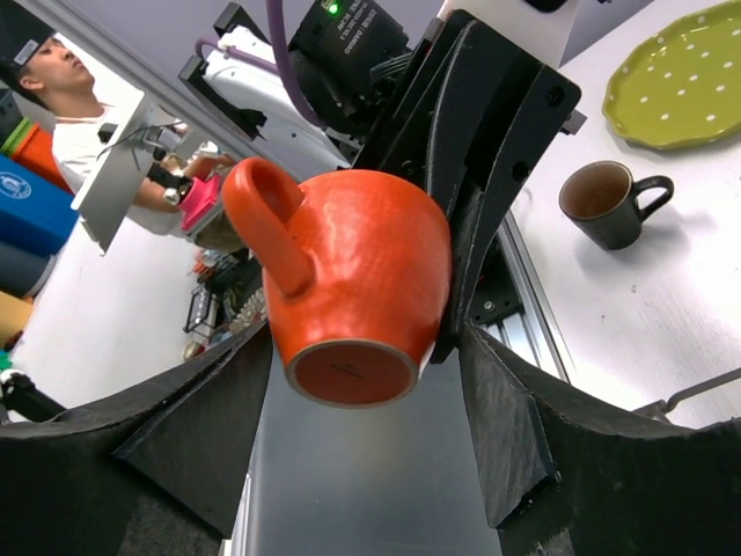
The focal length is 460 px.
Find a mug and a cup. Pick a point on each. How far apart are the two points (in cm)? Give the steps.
Mug: at (351, 243), depth: about 12.7 cm
Cup: at (598, 197), depth: about 47.3 cm
Gap in the image plane: about 24.7 cm
Depth gap = 47.3 - 12.7 = 34.6 cm
Total distance = sqrt(gap in the image plane^2 + depth gap^2) = sqrt(24.7^2 + 34.6^2) = 42.5 cm
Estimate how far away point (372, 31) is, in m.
0.250
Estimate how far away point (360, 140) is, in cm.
31.7
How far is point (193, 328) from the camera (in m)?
2.491
